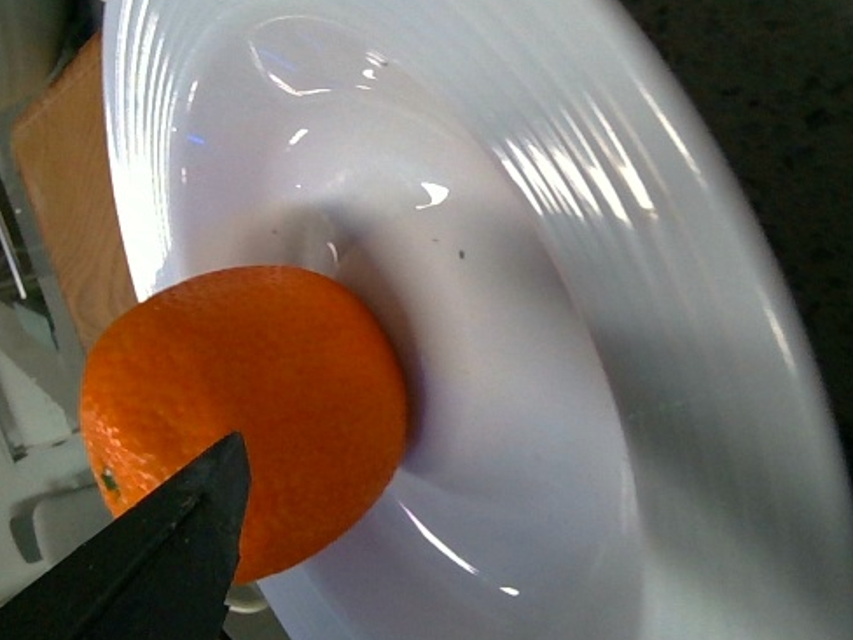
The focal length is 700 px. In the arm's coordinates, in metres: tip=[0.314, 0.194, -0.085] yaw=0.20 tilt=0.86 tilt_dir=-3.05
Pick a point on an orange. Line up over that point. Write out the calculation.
Orange: pixel (266, 354)
Where the gripper would land: (518, 449)
Error right in the picture: about -0.062 m
Error up in the picture: about -0.009 m (as if seen from straight overhead; perspective puts the point's pixel above the landing spot)
Picture right, in the arm's axes = (cos(yaw), sin(yaw)) = (cos(0.20), sin(0.20)) = (0.980, 0.199)
Picture up, in the arm's axes = (-sin(yaw), cos(yaw)) = (-0.199, 0.980)
Move = error right * picture right + error up * picture up = -0.062 * (0.980, 0.199) + (-0.009) * (-0.199, 0.980) = (-0.059, -0.021) m
Goal = tip + move = (0.314, 0.194) + (-0.059, -0.021) = (0.255, 0.173) m
Length of the move = sqrt((-0.059)^2 + (-0.021)^2) = 0.063 m
Lined up already (within 0.02 m)? 0.063 >= 0.02, so no
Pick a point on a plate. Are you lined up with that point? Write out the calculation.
Plate: pixel (376, 84)
Where the gripper would land: (518, 449)
Error right in the picture: about -0.050 m
Error up in the picture: about 0.044 m
Picture right, in the arm's axes = (cos(yaw), sin(yaw)) = (cos(0.20), sin(0.20)) = (0.980, 0.199)
Picture up, in the arm's axes = (-sin(yaw), cos(yaw)) = (-0.199, 0.980)
Move = error right * picture right + error up * picture up = -0.050 * (0.980, 0.199) + 0.044 * (-0.199, 0.980) = (-0.058, 0.033) m
Goal = tip + move = (0.314, 0.194) + (-0.058, 0.033) = (0.256, 0.227) m
Length of the move = sqrt((-0.058)^2 + 0.033^2) = 0.067 m
Lined up (within 0.02 m)? 0.067 >= 0.02, so no
